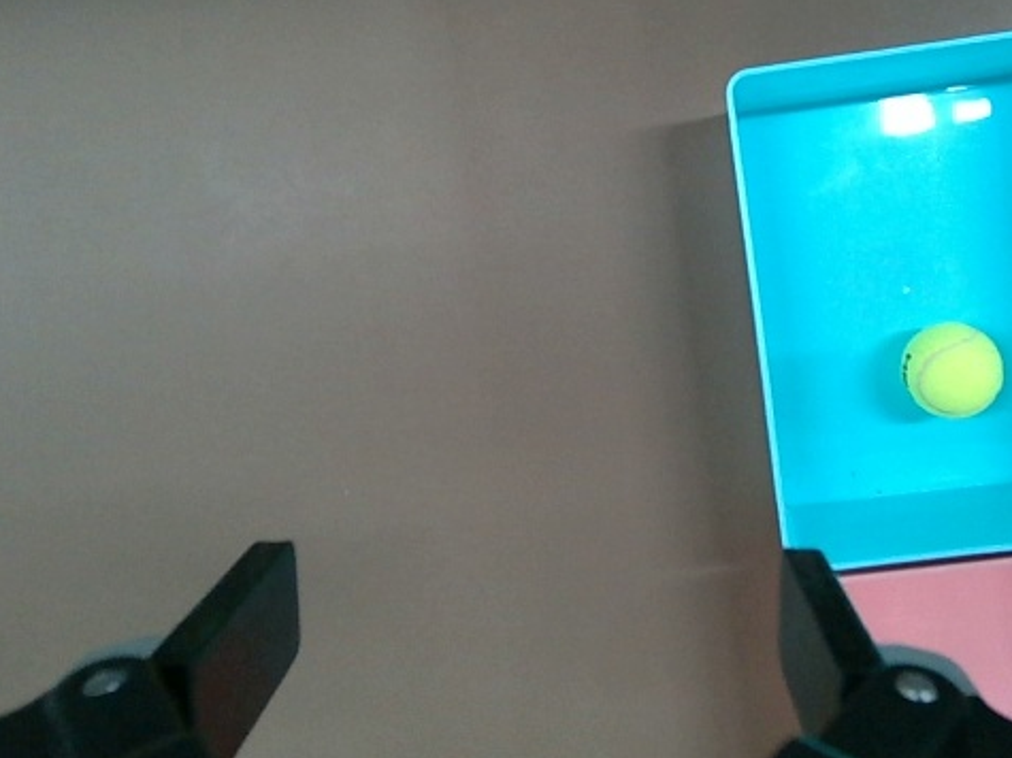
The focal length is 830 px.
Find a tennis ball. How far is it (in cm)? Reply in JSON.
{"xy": [951, 360], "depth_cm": 54.9}
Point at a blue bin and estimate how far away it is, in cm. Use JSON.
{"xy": [951, 179], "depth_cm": 60.6}
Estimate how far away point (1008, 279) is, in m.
0.605
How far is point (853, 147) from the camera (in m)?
0.610
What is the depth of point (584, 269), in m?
0.627
